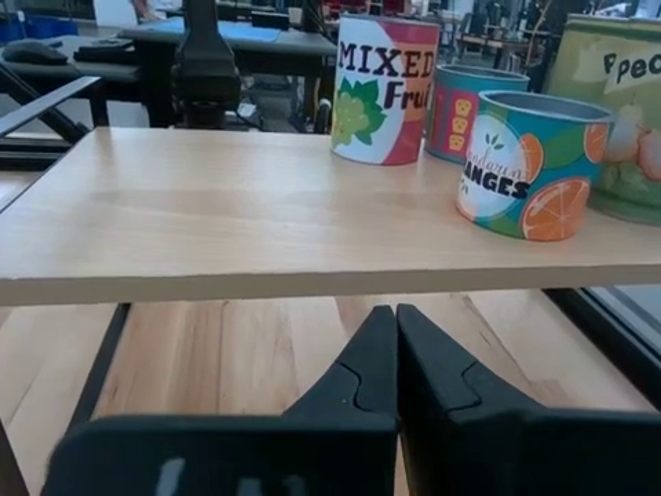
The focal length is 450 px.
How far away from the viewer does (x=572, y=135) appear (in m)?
0.20

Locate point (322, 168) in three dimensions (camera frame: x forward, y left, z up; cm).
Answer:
(27.8, 0.4, 4.9)

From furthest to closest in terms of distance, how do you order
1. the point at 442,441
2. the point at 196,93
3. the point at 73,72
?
the point at 73,72, the point at 196,93, the point at 442,441

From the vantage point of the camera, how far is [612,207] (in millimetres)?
252

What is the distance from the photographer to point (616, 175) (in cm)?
24.8

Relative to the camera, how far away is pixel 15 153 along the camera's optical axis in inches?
25.37

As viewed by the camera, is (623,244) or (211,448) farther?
(623,244)

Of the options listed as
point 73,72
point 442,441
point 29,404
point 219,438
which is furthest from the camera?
point 73,72

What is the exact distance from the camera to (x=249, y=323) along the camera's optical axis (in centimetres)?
39.1

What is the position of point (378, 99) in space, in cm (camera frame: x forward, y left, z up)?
(27.5, -3.0, 9.1)

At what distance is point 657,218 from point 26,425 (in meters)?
0.40

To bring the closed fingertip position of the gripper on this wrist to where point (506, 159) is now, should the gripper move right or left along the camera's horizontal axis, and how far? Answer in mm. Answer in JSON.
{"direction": "right", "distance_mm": 68}

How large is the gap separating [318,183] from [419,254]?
8.5 centimetres

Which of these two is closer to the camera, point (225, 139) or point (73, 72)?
point (225, 139)

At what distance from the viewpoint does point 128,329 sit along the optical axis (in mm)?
370

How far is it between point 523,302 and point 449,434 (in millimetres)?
439

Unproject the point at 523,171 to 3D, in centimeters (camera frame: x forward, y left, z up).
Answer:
(20.3, -9.0, 3.5)

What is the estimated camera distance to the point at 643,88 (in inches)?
9.03

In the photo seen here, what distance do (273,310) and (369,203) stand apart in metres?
0.20

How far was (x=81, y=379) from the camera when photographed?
318 millimetres

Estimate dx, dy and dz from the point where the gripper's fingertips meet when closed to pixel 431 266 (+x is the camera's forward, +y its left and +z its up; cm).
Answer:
(8.0, -2.9, 1.1)

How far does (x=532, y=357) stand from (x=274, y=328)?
22.6 centimetres

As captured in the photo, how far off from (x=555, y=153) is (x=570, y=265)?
51mm

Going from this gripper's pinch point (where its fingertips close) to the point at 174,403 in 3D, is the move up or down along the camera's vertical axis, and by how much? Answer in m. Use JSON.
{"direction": "down", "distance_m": 0.088}

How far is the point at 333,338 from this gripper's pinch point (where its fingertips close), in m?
0.28

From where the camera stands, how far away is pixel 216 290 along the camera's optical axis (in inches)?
6.81

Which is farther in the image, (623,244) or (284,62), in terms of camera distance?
(284,62)
